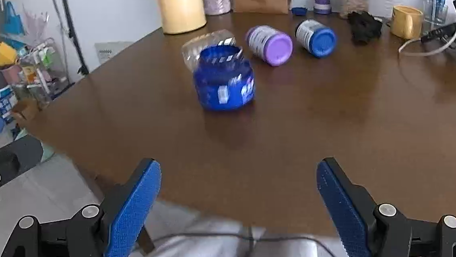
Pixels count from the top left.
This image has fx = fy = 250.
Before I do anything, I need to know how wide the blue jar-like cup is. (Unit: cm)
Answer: 8.5 centimeters
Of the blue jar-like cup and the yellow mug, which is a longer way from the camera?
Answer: The yellow mug
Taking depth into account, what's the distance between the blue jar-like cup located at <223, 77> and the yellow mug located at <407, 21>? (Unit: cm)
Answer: 52.1 centimeters
